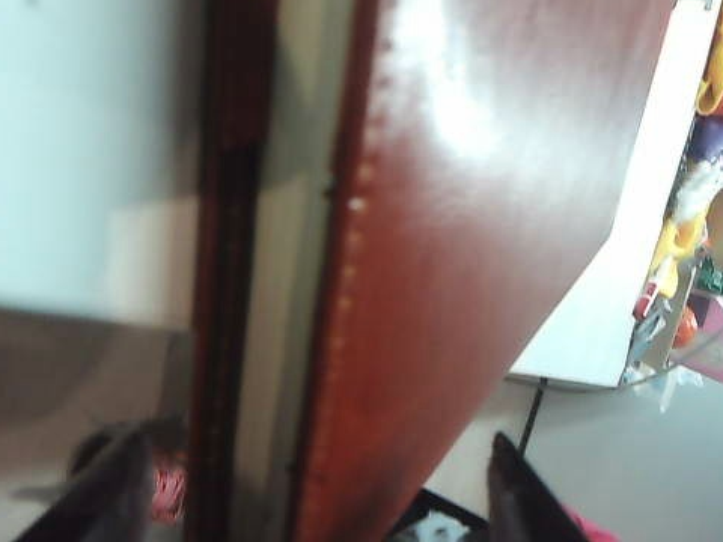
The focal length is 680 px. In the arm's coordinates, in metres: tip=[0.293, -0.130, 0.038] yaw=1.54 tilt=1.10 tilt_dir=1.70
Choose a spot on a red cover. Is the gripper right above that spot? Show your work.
Red cover: pixel (490, 149)
Going straight down, the gripper lands at: (315, 456)
Error right in the image ≈ 0.031 m
Error up in the image ≈ 0.038 m
Image right, in the arm's axes = (cos(yaw), sin(yaw)) = (cos(1.54), sin(1.54)) = (0.031, 1.000)
Image up, in the arm's axes = (-sin(yaw), cos(yaw)) = (-1.000, 0.031)
Move = error right × image right + error up × image up = 0.031 × (0.031, 1.000) + 0.038 × (-1.000, 0.031) = (-0.037, 0.032) m
Target = tip + move = (0.293, -0.130) + (-0.037, 0.032) = (0.256, -0.098) m
Distance to move = √((-0.037)² + 0.032²) = 0.049 m
Lined up (within 0.02 m)? 0.049 ≥ 0.02, so no
